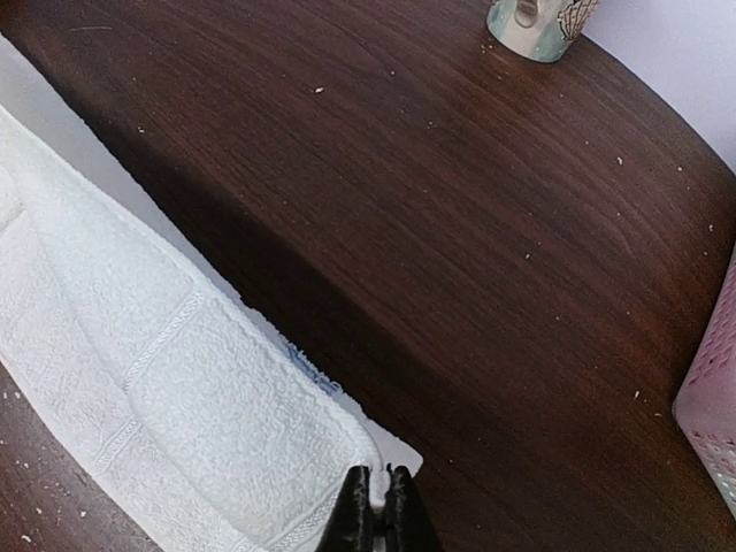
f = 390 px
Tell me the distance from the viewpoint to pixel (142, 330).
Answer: About 15cm.
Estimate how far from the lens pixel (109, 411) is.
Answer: About 14cm.
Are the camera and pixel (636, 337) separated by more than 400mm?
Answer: No.
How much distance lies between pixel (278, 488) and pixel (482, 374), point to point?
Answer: About 10cm.
